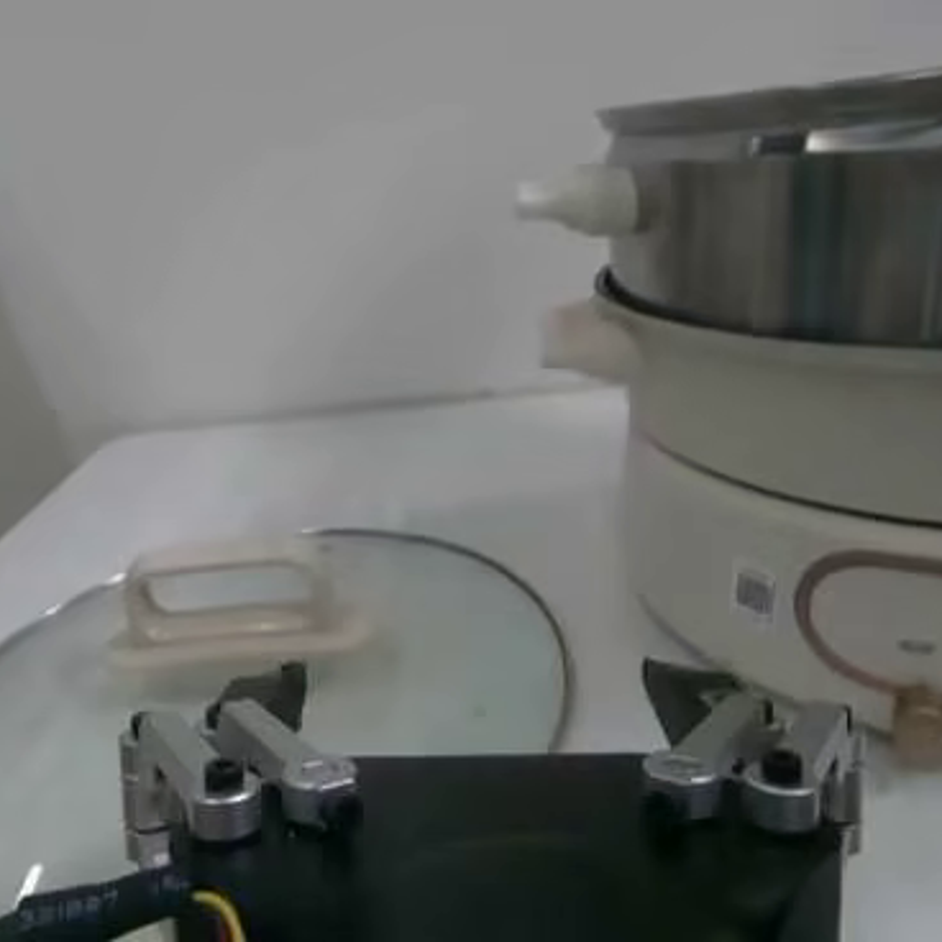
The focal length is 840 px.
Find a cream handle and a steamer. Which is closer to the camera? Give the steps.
Cream handle: pixel (236, 600), depth ≈ 37.8 cm
Steamer: pixel (940, 385), depth ≈ 24.1 cm
Compare the depths: 24.1 < 37.8
Closer to the camera: steamer
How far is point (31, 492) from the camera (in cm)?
77.1
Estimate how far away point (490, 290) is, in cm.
69.2
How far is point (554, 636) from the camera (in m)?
0.385
